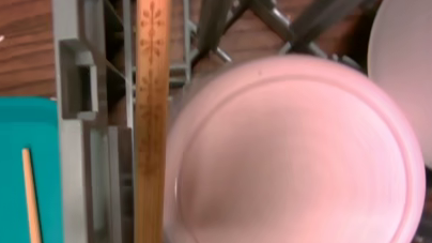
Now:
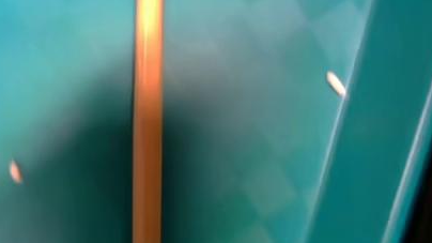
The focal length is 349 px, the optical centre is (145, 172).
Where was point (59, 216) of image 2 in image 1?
out of view
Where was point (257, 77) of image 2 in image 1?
[56, 233]
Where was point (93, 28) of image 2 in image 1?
out of view
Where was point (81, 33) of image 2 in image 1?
out of view
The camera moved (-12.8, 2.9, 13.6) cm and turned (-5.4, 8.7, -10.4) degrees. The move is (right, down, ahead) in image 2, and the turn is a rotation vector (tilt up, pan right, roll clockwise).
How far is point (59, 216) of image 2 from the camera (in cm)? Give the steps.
Match in image 1: out of view, so can't triangulate
Depth by eye ≈ 9.3 cm
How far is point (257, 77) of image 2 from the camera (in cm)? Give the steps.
Match in image 1: (56, 233)
Lens distortion: small
Corrected for the turn = (56, 233) rotated by (5.4, -8.7, 10.4) degrees = (-9, 179)
Disparity in x = -9 − 257 = -266 px
Pixels from centre = -9 − 145 = -154 px
Depth = (focal length × move right − pixels from centre × move ahead) ÷ disparity = (349 × (-12.8) − (-154) × 13.6) ÷ (-266) = (-4467.2 − (-2094.4)) ÷ (-266) = -2372.8 ÷ (-266) = 8.9 cm
